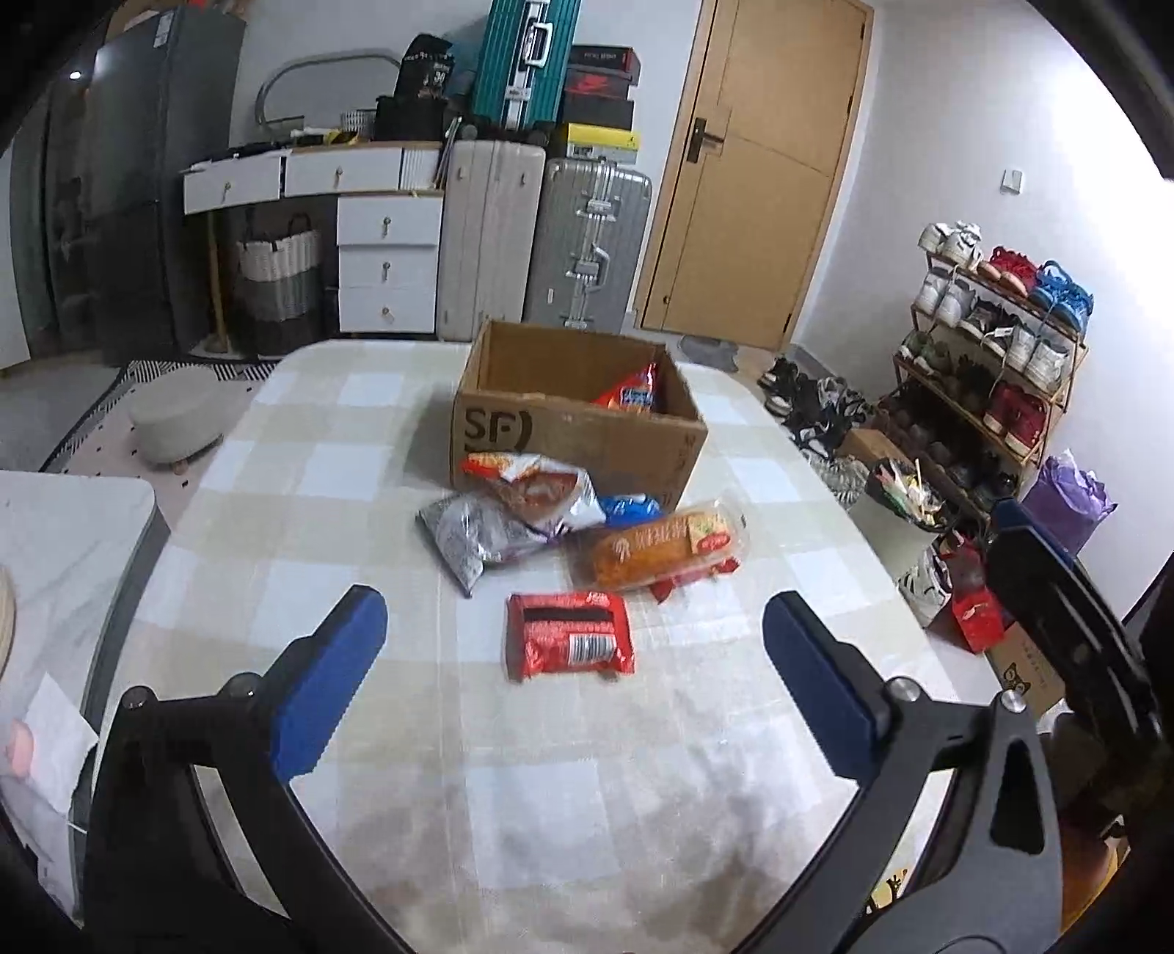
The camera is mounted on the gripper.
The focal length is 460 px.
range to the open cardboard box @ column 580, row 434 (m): 0.423
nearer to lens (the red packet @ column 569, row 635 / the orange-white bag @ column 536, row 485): red packet
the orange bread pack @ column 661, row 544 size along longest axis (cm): 13.5
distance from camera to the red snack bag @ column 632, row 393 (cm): 54.3
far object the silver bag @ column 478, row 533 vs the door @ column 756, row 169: door
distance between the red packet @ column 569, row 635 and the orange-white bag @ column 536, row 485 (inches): 5.1
